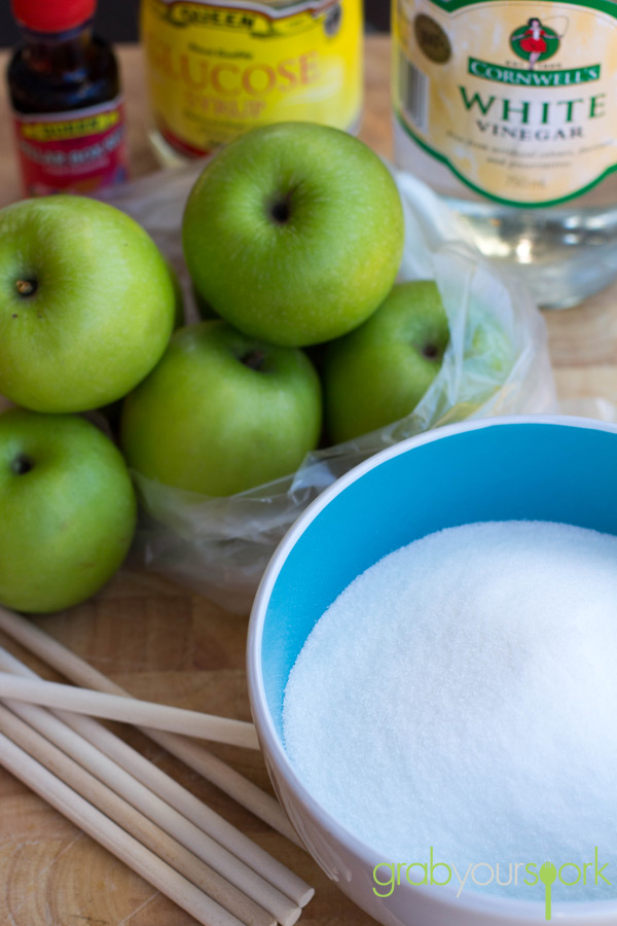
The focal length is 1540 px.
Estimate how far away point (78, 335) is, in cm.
49.5
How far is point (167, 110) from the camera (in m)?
0.637
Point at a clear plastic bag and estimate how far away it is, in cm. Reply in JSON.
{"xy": [456, 394], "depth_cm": 52.5}
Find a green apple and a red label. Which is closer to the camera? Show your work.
Green apple: pixel (293, 234), depth ~ 50.5 cm
Red label: pixel (72, 149), depth ~ 61.1 cm
Compare the depths: 50.5 < 61.1
Closer to the camera: green apple
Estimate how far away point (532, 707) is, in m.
0.438
